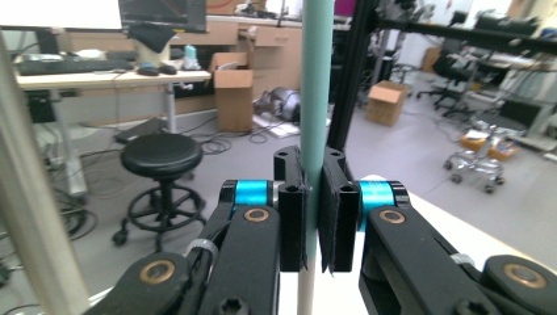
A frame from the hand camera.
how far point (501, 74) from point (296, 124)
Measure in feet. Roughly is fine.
Around 9 ft
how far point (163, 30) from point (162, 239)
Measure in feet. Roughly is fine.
Around 4 ft
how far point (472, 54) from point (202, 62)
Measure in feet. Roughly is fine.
Around 10 ft
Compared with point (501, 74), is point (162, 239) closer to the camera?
Yes
